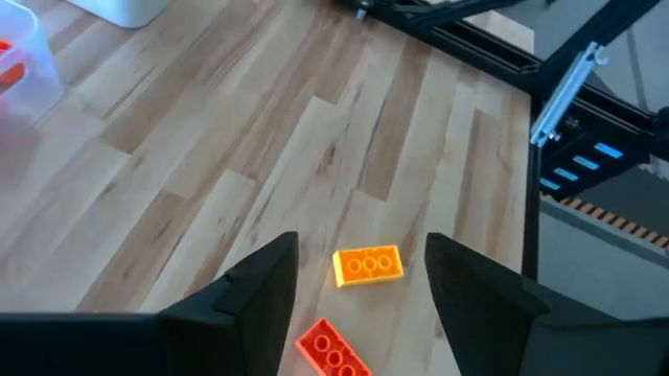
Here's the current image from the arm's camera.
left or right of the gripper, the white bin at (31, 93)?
Left for the white bin at (31, 93).
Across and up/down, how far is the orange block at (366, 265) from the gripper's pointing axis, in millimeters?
Move 18 mm right and 125 mm down.
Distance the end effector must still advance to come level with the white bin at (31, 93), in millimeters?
Around 223 mm forward.
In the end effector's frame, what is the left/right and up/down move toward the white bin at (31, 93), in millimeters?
Go 291 mm left and 35 mm up.
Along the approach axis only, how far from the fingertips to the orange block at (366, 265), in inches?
Close to 7.4 in.
